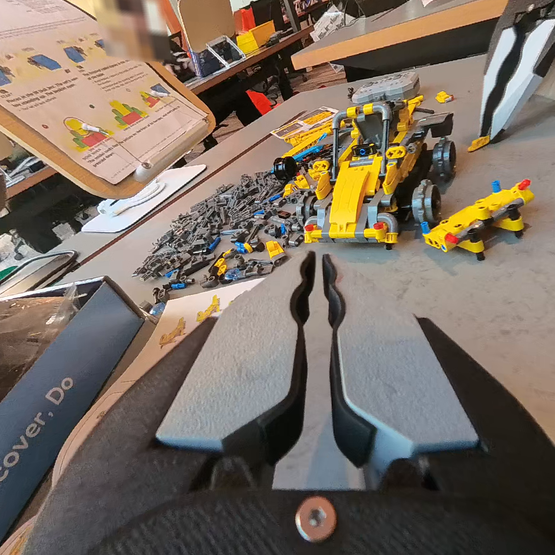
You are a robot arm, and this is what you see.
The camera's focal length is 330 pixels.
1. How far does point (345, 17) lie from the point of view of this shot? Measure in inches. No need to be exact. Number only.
118
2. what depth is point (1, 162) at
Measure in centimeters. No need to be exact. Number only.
177
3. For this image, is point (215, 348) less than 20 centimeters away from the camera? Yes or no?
yes
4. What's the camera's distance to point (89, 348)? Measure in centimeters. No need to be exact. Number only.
29
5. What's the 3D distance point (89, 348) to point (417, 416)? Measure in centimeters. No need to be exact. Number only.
28
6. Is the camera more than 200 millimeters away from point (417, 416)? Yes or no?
no
